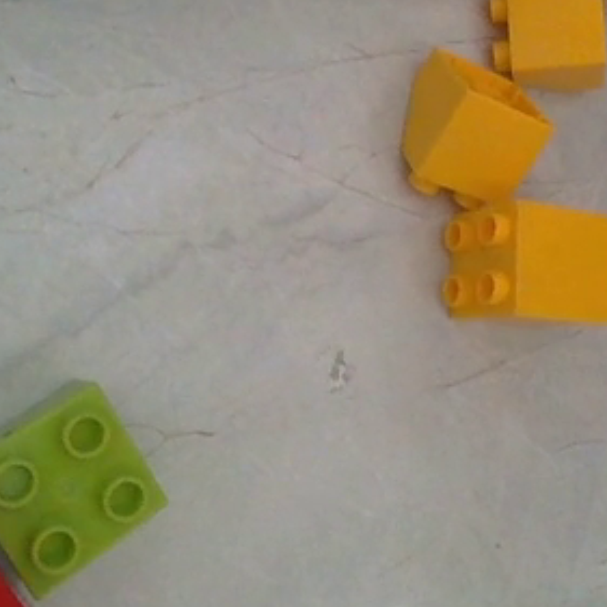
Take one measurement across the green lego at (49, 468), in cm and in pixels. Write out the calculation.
Actual span ≈ 3.3 cm
Edge pixels: (17, 418), (104, 552)
Apparent span = sqrt((104 - 17)^2 + (552 - 418)^2) = 160 px
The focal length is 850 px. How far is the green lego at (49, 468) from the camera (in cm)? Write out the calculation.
Distance = focal length * actual span / apparent span = 850 * 3.3 / 160 = 17.5 cm
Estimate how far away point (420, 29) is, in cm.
26.0
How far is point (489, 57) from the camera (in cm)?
27.3
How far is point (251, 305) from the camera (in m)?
0.22
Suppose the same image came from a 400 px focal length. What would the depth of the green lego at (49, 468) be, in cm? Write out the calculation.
Distance = focal length * actual span / apparent span = 400 * 3.3 / 160 = 8.2 cm
